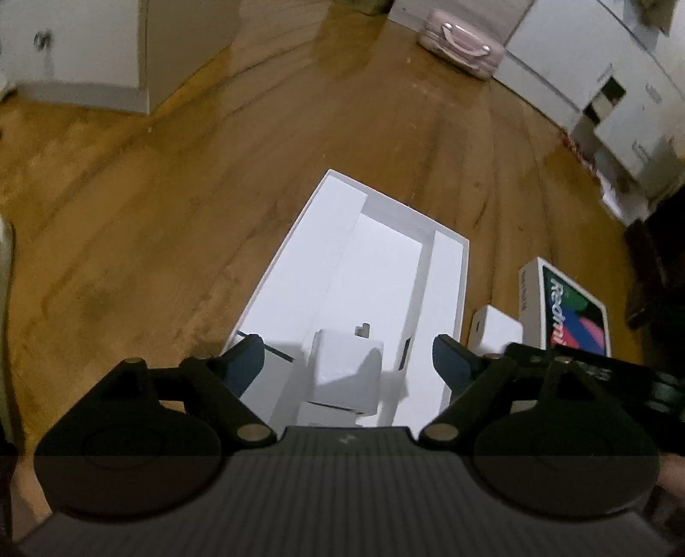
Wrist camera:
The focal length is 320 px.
Tell me whether the point at (x=588, y=216) is closer to the camera than the point at (x=469, y=277).
Nope.

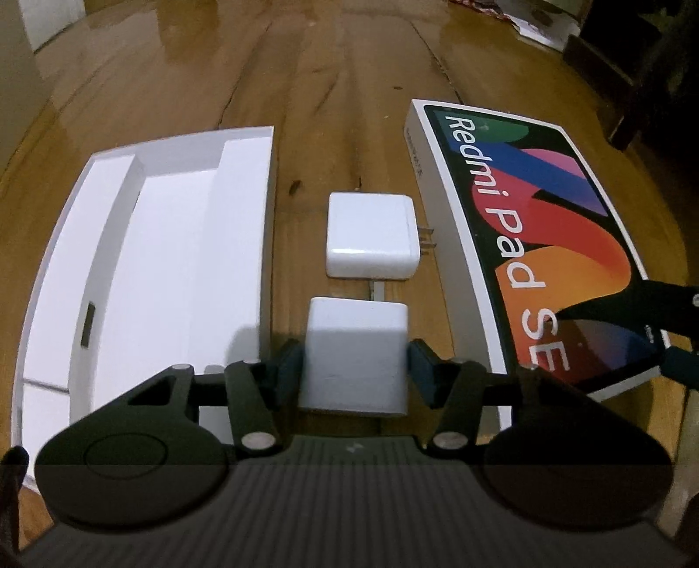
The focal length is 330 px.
Tell me whether the point at (x=395, y=84) is closer to the camera than the point at (x=297, y=548).
Nope.

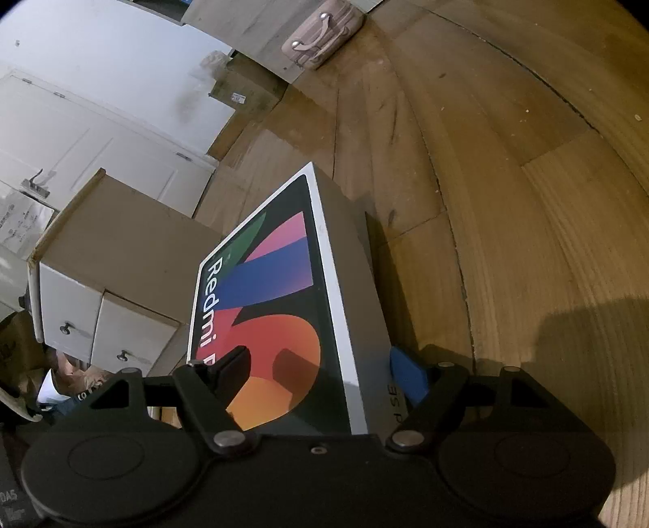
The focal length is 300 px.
Tell me whether the point at (x=356, y=406) is closer to the camera than the point at (x=172, y=320).
Yep.

